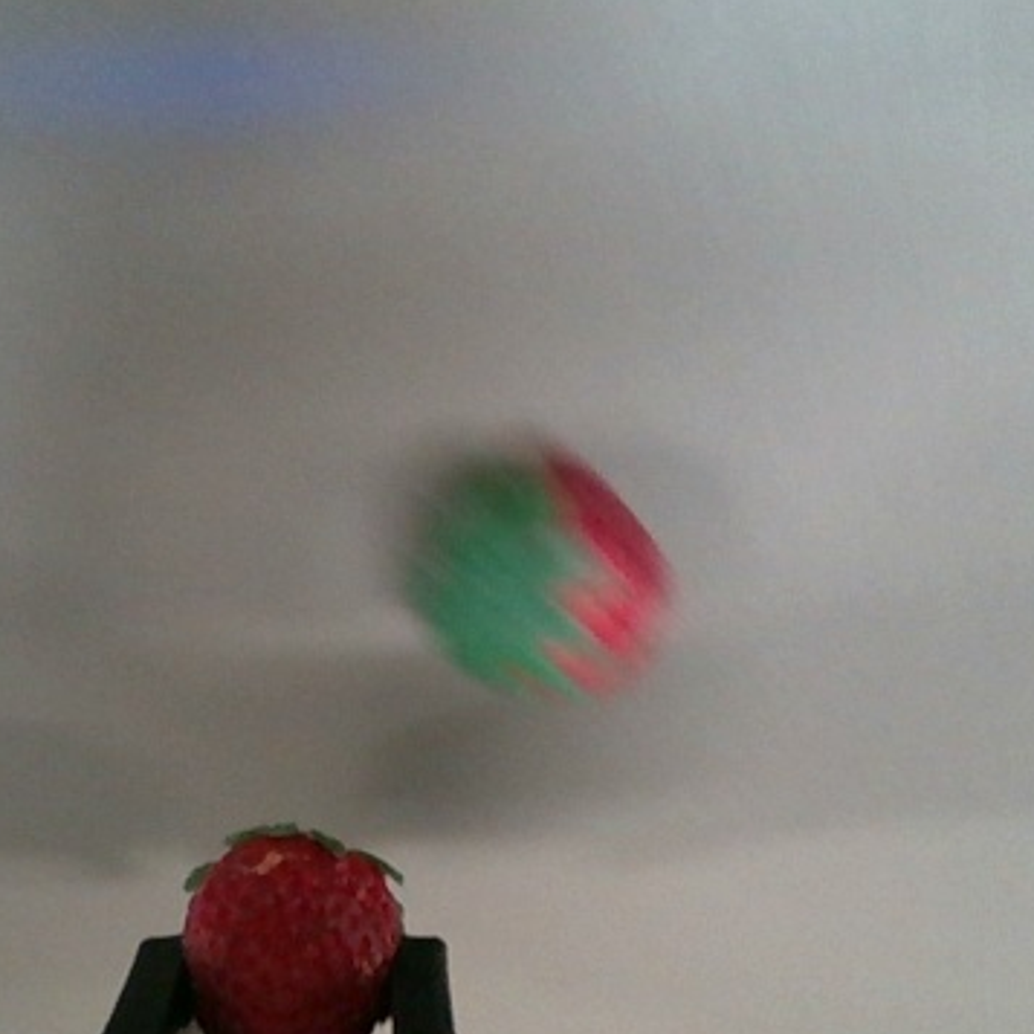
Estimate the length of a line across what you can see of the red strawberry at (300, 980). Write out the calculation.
Actual size ≈ 2.6 cm
Edge pixels: (185, 949), (383, 1003)
Size in the image = √((383 − 185)² + (1003 − 949)²) = 205 px
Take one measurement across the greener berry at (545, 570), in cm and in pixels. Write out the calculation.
Actual size ≈ 3.4 cm
Edge pixels: (452, 663), (618, 498)
Size in the image = √((618 − 452)² + (663 − 498)²) = 234 px
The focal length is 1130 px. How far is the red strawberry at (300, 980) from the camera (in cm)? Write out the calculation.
Depth = focal length × actual size ÷ size in the image = 1130 × 2.6 ÷ 205 = 14.3 cm
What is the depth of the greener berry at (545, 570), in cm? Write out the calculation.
Depth = focal length × actual size ÷ size in the image = 1130 × 3.4 ÷ 234 = 16.4 cm
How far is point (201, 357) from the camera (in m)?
0.158
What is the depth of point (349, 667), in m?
0.183
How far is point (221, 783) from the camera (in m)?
0.196
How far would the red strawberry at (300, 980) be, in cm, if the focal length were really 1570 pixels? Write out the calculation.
Depth = focal length × actual size ÷ size in the image = 1570 × 2.6 ÷ 205 = 19.9 cm
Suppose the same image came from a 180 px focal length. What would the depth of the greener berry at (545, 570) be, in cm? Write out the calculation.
Depth = focal length × actual size ÷ size in the image = 180 × 3.4 ÷ 234 = 2.6 cm
